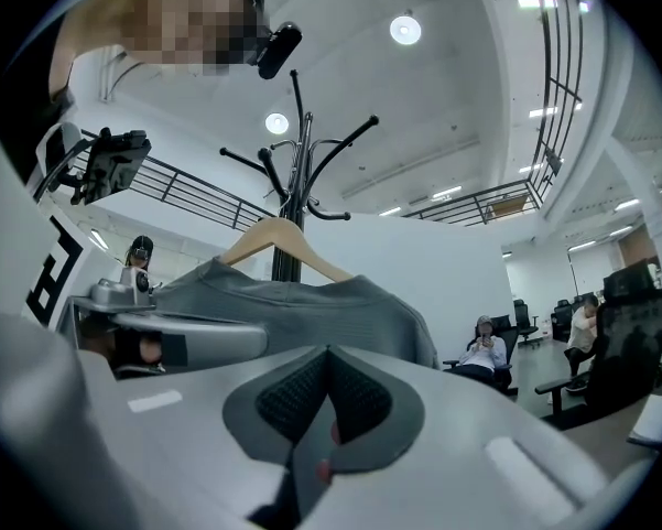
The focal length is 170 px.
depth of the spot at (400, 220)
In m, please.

2.54 m

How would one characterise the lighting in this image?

The space is brightly lit by ceiling lights, including round lamps overhead.

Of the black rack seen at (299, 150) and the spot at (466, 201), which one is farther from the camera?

the spot at (466, 201)

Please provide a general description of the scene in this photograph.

A fisheye view past a pale device with a dark gripper shows a grey garment on a wooden hanger, in front of a dark coat rack. Two people sit on office chairs at the right, and other people are partly visible at the left. Black railings run along an upper level beneath a high white ceiling.

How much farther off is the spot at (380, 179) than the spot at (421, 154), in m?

1.00 m

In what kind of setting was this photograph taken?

It was taken indoors, in an office-like space with white walls and a high ceiling.

